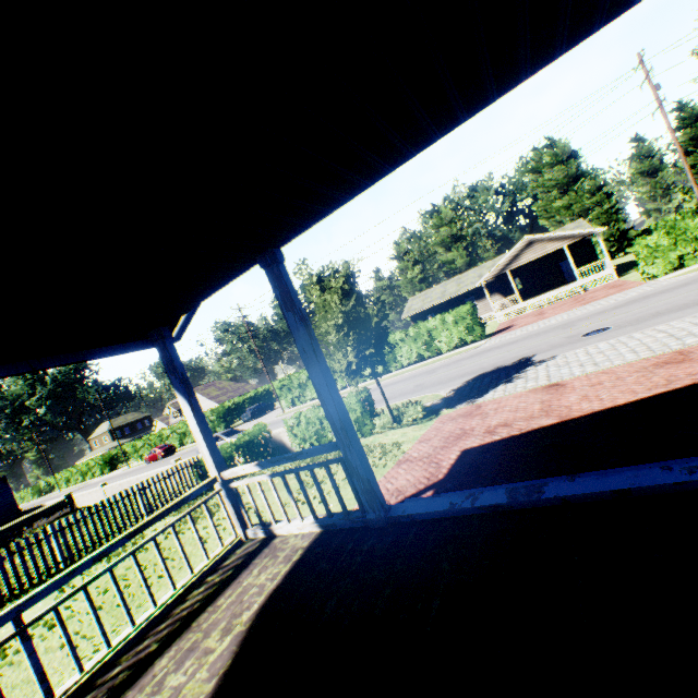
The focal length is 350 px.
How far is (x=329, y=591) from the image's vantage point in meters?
3.34

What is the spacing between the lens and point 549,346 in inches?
639

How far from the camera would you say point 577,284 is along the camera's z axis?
31.5 m

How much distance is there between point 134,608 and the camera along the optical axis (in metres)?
6.14

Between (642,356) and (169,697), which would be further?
(642,356)

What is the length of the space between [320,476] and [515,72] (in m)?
9.18

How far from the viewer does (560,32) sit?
2.39 meters

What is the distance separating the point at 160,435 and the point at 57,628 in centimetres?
4966

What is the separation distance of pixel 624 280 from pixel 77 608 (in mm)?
35281

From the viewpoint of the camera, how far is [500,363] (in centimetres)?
1689

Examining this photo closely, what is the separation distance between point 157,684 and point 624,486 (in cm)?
440

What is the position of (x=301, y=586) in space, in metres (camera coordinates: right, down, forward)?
(-0.49, 2.45, 3.61)

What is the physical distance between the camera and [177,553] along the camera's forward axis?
744cm

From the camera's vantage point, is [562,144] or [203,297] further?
[562,144]

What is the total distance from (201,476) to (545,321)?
22.5 meters

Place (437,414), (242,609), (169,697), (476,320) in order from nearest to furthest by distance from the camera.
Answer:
(169,697), (242,609), (437,414), (476,320)

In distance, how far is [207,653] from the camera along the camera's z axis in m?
3.20

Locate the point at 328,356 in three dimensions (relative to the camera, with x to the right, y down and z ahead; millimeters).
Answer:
(-740, 260, 12805)

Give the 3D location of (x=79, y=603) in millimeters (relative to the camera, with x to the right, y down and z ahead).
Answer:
(-4985, 4703, 6445)

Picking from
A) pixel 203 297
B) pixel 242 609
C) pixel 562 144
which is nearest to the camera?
pixel 242 609

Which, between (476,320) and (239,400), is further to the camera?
(239,400)

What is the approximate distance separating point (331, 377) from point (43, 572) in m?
10.9

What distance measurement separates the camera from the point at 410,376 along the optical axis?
24844 millimetres
